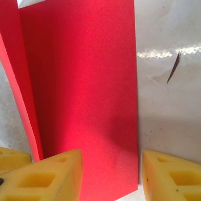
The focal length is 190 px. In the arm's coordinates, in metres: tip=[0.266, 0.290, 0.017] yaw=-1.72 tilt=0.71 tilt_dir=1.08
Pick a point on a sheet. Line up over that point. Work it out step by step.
Sheet: at (87, 93)
Spot straight below the gripper: (119, 153)
Error right in the picture ≈ -0.019 m
Error up in the picture ≈ 0.028 m
Picture right, in the arm's axes = (cos(yaw), sin(yaw)) = (cos(-1.72), sin(-1.72)) = (-0.149, -0.989)
Picture up, in the arm's axes = (-sin(yaw), cos(yaw)) = (0.989, -0.149)
Move = error right × picture right + error up × picture up = -0.019 × (-0.149, -0.989) + 0.028 × (0.989, -0.149) = (0.031, 0.015) m
Target = tip + move = (0.266, 0.290) + (0.031, 0.015) = (0.297, 0.305) m
Distance to move = √(0.031² + 0.015²) = 0.034 m
Lined up to begin with (within 0.02 m)? 0.034 ≥ 0.02, so no
